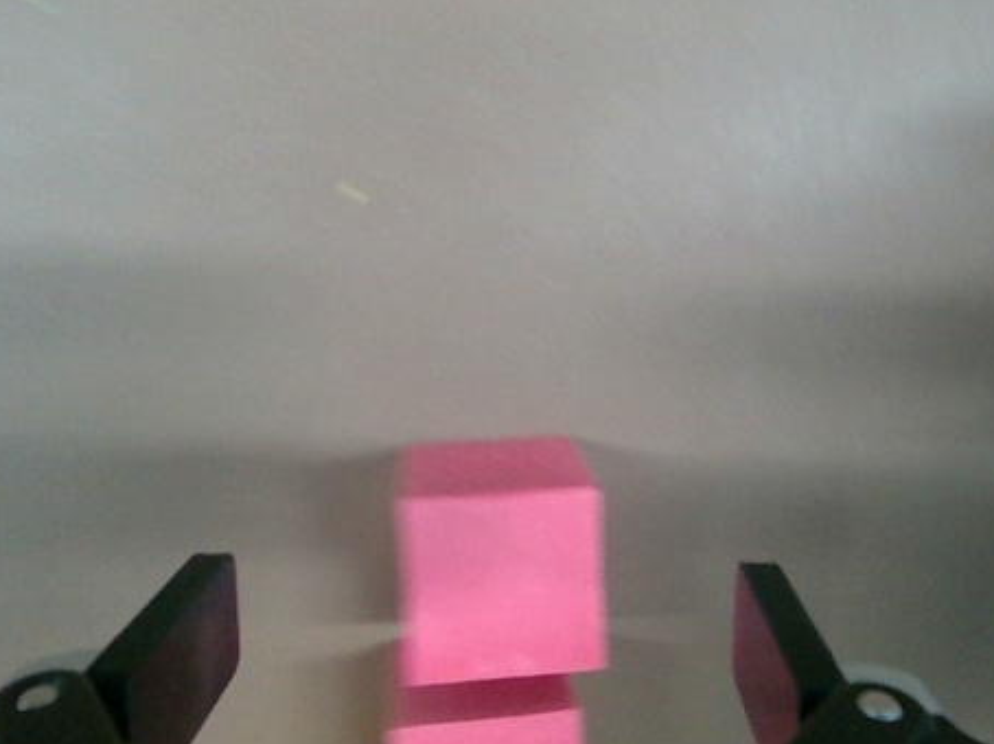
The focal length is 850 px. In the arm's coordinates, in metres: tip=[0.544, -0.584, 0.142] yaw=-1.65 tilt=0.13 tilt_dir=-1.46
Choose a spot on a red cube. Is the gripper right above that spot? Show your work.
Red cube: pixel (498, 556)
Where the gripper would land: (467, 472)
Offset right in the picture ≈ 0.008 m
Offset up in the picture ≈ -0.021 m
Picture right, in the arm's axes = (cos(yaw), sin(yaw)) = (cos(-1.65), sin(-1.65)) = (-0.079, -0.997)
Picture up, in the arm's axes = (-sin(yaw), cos(yaw)) = (0.997, -0.079)
Move = offset right × picture right + offset up × picture up = 0.008 × (-0.079, -0.997) + (-0.021) × (0.997, -0.079) = (-0.022, -0.006) m
Target = tip + move = (0.544, -0.584) + (-0.022, -0.006) = (0.522, -0.590) m
Distance to move = √((-0.022)² + (-0.006)²) = 0.023 m
Lined up (within 0.02 m)? 0.023 ≥ 0.02, so no
